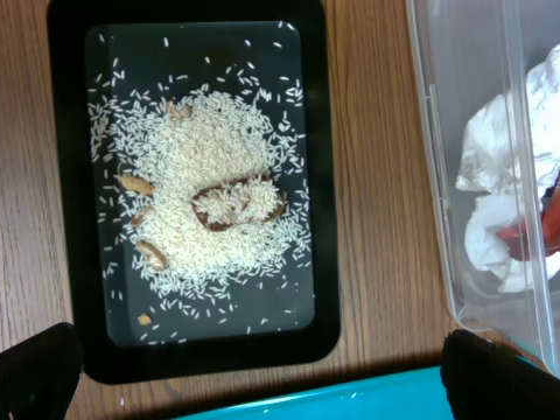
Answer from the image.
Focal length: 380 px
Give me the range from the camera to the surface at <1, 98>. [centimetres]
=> 27.0 centimetres
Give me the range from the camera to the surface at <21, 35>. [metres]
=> 0.271 metres
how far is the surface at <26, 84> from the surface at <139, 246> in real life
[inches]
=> 5.8 inches
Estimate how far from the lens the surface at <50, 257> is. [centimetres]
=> 28.0 centimetres
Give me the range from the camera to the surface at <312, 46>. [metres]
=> 0.305 metres
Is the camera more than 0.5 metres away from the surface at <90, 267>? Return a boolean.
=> False
